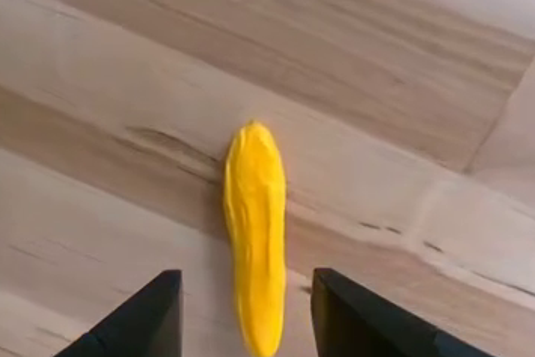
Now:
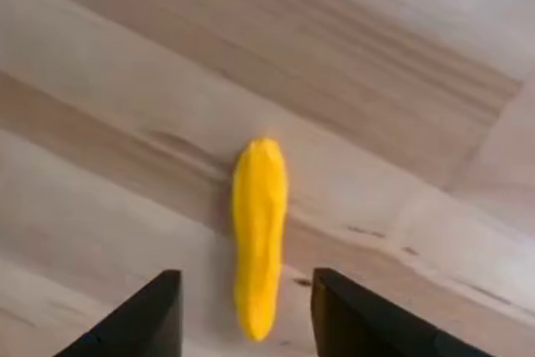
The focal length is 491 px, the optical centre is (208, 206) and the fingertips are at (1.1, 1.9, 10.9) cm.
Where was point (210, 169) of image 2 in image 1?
[200, 166]
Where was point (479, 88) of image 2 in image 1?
[492, 52]
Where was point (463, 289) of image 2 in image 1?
[499, 290]
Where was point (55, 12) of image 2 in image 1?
[27, 9]
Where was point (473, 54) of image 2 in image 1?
[481, 15]
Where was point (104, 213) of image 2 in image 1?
[90, 223]
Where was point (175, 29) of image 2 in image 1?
[152, 15]
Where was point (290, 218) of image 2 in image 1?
[292, 215]
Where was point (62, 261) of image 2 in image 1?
[48, 282]
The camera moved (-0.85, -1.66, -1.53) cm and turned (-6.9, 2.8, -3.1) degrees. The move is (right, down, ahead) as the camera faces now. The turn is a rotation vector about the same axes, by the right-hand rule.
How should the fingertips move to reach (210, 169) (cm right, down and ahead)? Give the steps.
Same point in image 1: (200, 166)
Lens distortion: small
Corrected for the turn = (200, 166) rotated by (6.9, -2.8, 3.1) degrees = (179, 104)
Shift in y = 104 − 169 = -65 px
Pixels from centre = 104 − 206 = -102 px
Depth = (focal length × move down − pixels from centre × move ahead) / shift = (491 × (-1.66) − (-102) × (-1.53)) / (-65) = (-815.06 − 156.06) / (-65) = -971.12 / (-65) = 14.9 cm
Right of the camera = (x − centre x) × depth / focal length = (210 − 208) × 14.9 / 491 = 0.1 cm
Down from the camera = (y − centre y) × depth / focal length = (169 − 206) × 14.9 / 491 = -1.1 cm
From the fingertips = (right, down, depth) − fingertips = (0.1, -1.1, 14.9) − (1.1, 1.9, 10.9) = (-1.0, -3.0, 4.0) cm
Would closing now pinch that exact spot? no
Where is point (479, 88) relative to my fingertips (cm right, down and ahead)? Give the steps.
Same point in image 1: (492, 52)
Lens distortion: small
Corrected for the turn = (492, 52) rotated by (6.9, -2.8, 3.1) degrees = (482, 5)
Shift in y = 5 − 88 = -83 px
Pixels from centre = 5 − 206 = -201 px
Depth = (focal length × move down − pixels from centre × move ahead) / shift = (491 × (-1.66) − (-201) × (-1.53)) / (-83) = (-815.06 − 307.53) / (-83) = -1122.59 / (-83) = 13.5 cm
Right of the camera = (x − centre x) × depth / focal length = (479 − 208) × 13.5 / 491 = 7.5 cm
Down from the camera = (y − centre y) × depth / focal length = (88 − 206) × 13.5 / 491 = -3.2 cm
From the fingertips = (right, down, depth) − fingertips = (7.5, -3.2, 13.5) − (1.1, 1.9, 10.9) = (6.4, -5.1, 2.6) cm
Would closing now pinch that exact spot? no
